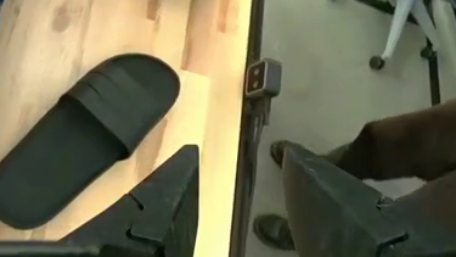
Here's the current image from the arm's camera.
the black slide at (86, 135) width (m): 0.085
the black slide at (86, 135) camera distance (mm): 413
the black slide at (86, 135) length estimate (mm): 233
